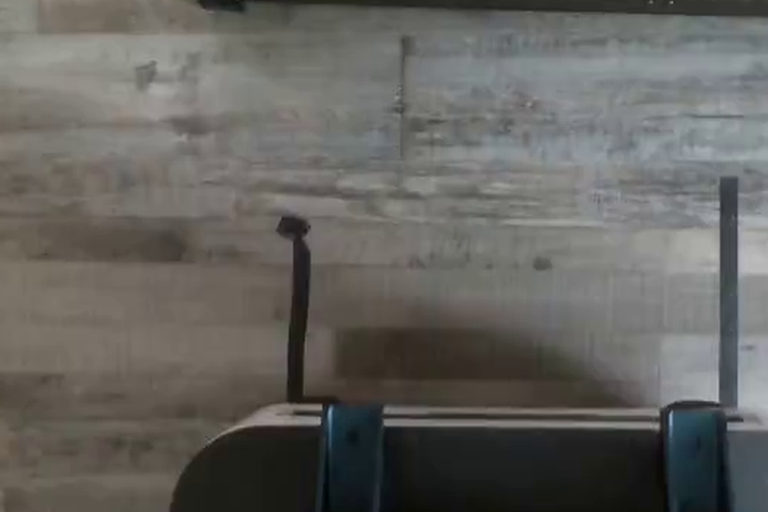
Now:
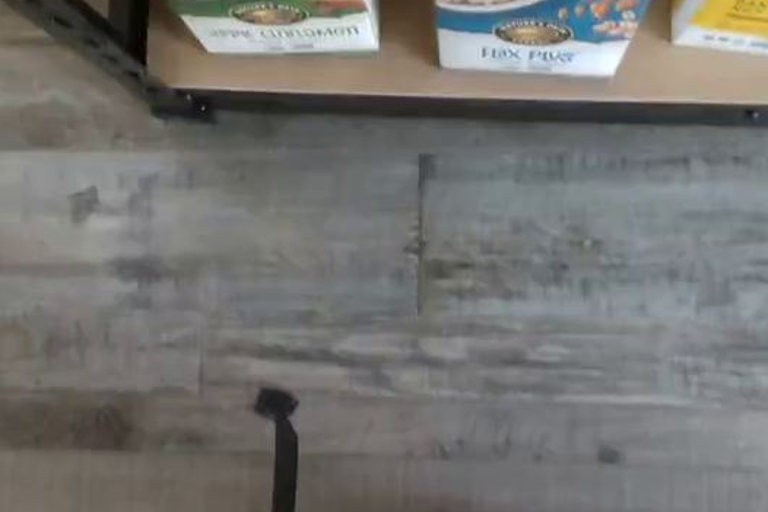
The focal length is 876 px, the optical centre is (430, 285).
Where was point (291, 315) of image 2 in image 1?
[304, 160]
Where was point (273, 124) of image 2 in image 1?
[290, 13]
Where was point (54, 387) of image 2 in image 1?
[126, 214]
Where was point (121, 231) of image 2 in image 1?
[175, 96]
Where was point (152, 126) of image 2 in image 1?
[197, 14]
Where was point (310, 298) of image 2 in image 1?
[319, 147]
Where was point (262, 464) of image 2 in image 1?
[283, 272]
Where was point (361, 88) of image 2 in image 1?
out of view
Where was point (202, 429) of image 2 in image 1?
[238, 246]
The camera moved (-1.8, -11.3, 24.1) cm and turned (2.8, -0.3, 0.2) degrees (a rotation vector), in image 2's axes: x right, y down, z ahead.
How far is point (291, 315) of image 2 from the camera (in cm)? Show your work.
In image 1: (304, 160)
Lens distortion: small
Without the rotation = (304, 160) rotated by (-2.8, 0.3, -0.2) degrees = (309, 204)
Disparity in y = 204 - 315 = -111 px
Pixels from centre = 204 - 285 = -81 px
Depth = (focal length * move down - pixels from centre * move ahead) / disparity = (876 * (-11.3) - (-81) * 24.1) / (-111) = (-9898.8 - (-1952.1)) / (-111) = -7946.7 / (-111) = 71.6 cm
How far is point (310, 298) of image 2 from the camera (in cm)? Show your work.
In image 1: (319, 147)
Lens distortion: small
Without the rotation = (319, 147) rotated by (-2.8, 0.3, -0.2) degrees = (324, 191)
Disparity in y = 191 - 298 = -107 px
Pixels from centre = 191 - 285 = -94 px
Depth = (focal length * move down - pixels from centre * move ahead) / disparity = (876 * (-11.3) - (-94) * 24.1) / (-107) = (-9898.8 - (-2265.4)) / (-107) = -7633.4 / (-107) = 71.3 cm
